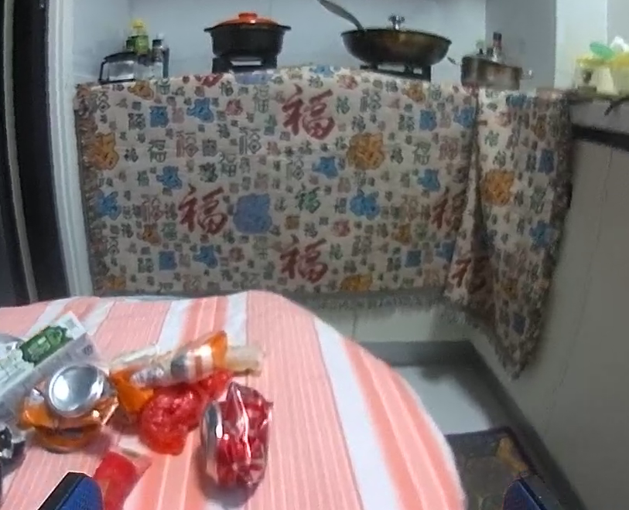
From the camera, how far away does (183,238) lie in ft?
3.66

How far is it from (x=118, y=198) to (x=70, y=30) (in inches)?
17.15

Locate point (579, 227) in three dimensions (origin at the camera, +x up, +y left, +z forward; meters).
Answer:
(0.071, -0.500, 0.806)

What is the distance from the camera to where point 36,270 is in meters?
1.03

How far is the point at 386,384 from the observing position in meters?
0.45

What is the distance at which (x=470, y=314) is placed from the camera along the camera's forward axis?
1.17 m

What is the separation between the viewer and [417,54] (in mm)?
1244

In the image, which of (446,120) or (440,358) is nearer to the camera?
(446,120)

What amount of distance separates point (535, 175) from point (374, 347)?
25.76 inches

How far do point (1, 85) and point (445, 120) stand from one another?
3.425 feet

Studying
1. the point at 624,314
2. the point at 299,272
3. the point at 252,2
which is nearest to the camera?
the point at 624,314

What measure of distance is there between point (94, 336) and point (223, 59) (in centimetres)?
98.8

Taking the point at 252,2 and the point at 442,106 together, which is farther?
the point at 252,2

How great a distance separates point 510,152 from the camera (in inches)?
39.65

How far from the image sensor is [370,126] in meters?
1.08

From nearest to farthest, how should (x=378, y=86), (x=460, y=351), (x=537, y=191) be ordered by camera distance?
1. (x=537, y=191)
2. (x=378, y=86)
3. (x=460, y=351)

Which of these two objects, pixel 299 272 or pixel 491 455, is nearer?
pixel 491 455

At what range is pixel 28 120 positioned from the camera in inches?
36.17

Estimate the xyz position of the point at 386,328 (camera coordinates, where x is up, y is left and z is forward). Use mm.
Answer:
(-196, -196, 1277)

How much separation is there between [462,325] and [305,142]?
26.19 inches

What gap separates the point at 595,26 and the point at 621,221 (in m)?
0.83

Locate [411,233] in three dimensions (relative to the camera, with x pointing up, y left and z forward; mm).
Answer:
(57, -239, 1170)

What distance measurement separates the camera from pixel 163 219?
1095 millimetres
